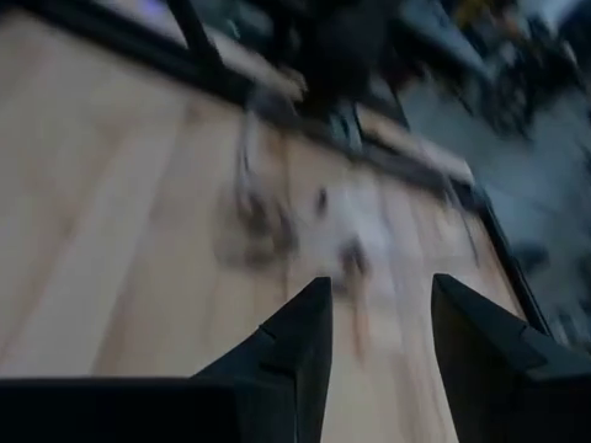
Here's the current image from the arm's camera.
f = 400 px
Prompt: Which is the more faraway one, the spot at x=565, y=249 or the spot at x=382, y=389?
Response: spot at x=565, y=249

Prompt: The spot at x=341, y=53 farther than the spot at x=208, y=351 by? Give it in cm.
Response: 18.2

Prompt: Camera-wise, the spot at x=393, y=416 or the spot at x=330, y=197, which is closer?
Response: spot at x=393, y=416

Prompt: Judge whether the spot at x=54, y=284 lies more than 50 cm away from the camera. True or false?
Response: False

